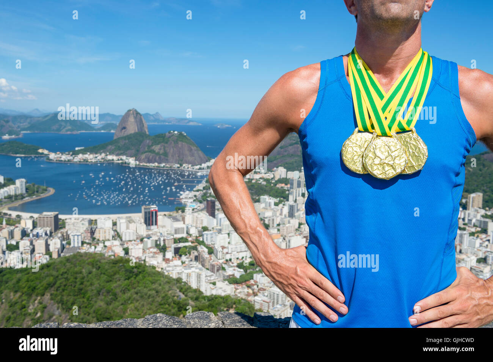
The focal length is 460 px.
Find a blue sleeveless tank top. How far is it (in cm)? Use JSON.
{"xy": [383, 213], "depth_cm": 92.1}
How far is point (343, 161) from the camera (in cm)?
94.6
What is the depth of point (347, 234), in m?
0.945
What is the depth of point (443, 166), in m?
0.914
